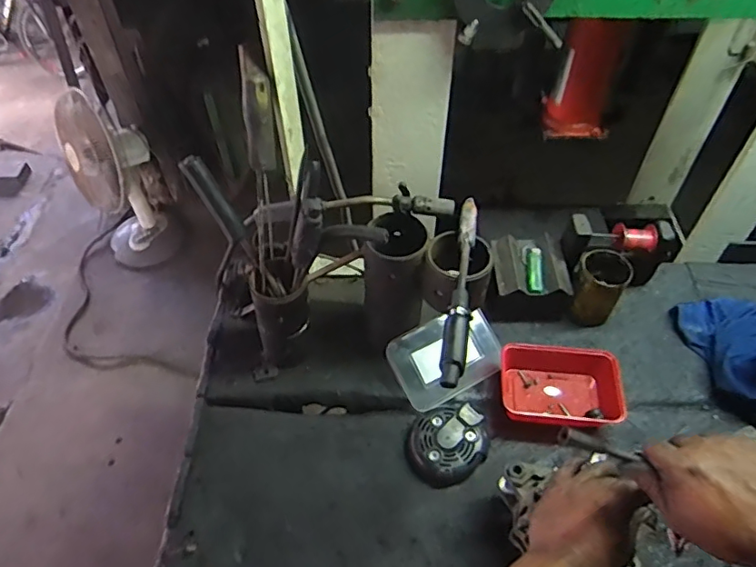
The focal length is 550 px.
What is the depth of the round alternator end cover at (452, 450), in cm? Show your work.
Opposite edges: (447, 405), (447, 487)
Physical span across the view ≈ 11.9 cm
Span in the image = 487 - 405 = 82 px
Distance = focal length · physical span / span in the image = 550 · 11.9 / 82 = 79.8 cm
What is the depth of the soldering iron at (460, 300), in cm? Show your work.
Opposite edges: (469, 197), (449, 387)
Physical span across the view ≈ 23.9 cm
Span in the image = √((469 - 449)² + (387 - 197)²) = 191 px
Distance = focal length · physical span / span in the image = 550 · 23.9 / 191 = 68.8 cm
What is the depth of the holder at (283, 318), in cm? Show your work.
Opposite edges: (273, 258), (294, 365)
Physical span across the view ≈ 16.6 cm
Span in the image = √((294 - 273)² + (365 - 258)²) = 109 px
Distance = focal length · physical span / span in the image = 550 · 16.6 / 109 = 83.8 cm
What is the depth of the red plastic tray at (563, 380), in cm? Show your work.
Opposite edges: (500, 382), (624, 391)
Physical span across the view ≈ 18.9 cm
Span in the image = √((624 - 500)² + (391 - 382)²) = 124 px
Distance = focal length · physical span / span in the image = 550 · 18.9 / 124 = 83.8 cm
